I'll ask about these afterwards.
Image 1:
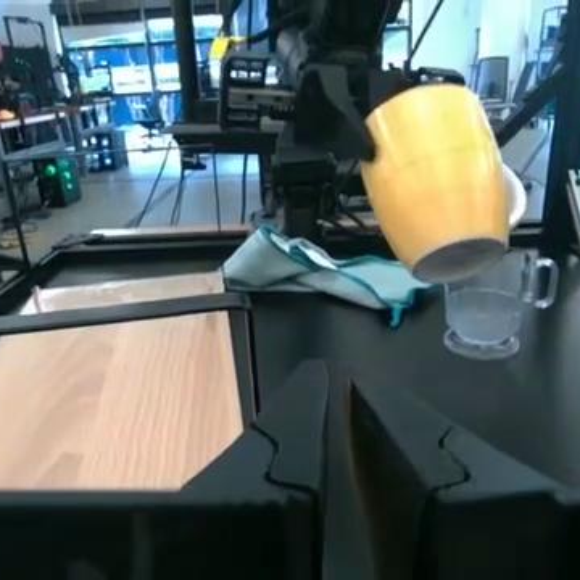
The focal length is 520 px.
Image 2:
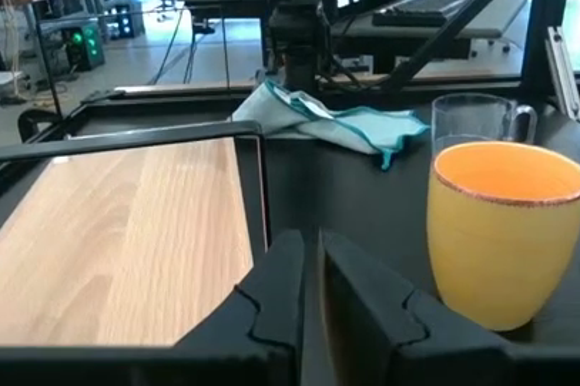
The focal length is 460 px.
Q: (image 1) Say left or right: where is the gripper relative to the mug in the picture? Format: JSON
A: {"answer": "left"}
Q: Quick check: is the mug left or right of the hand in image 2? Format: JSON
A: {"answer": "right"}
